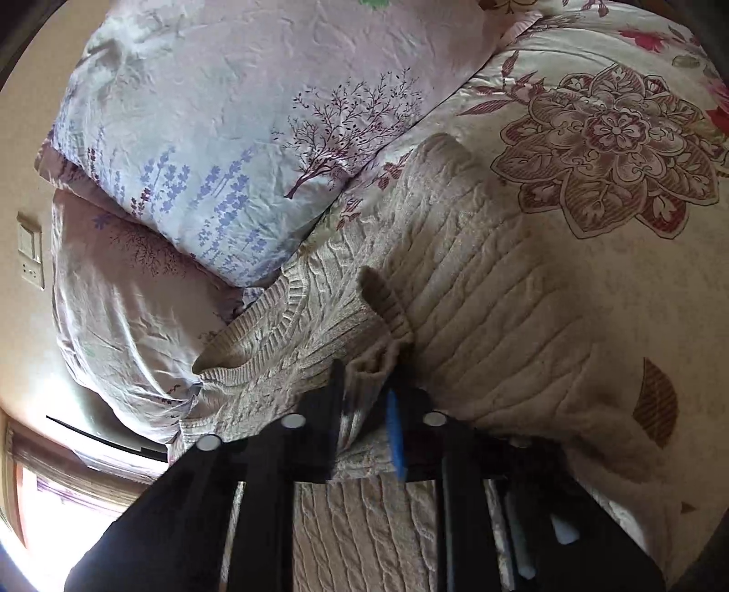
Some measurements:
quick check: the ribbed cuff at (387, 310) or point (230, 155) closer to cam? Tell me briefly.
I'd say the ribbed cuff at (387, 310).
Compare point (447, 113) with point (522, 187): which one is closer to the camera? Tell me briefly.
The closer one is point (522, 187).
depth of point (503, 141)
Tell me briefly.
Depth: 13.4cm.
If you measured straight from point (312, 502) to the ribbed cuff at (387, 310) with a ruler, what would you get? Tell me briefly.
They're about 12.5cm apart.
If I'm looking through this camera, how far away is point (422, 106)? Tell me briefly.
It's roughly 18.6cm from the lens.
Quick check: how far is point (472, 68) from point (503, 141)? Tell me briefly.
It's about 10.3cm.
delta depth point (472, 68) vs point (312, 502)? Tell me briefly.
3.1cm, approximately.
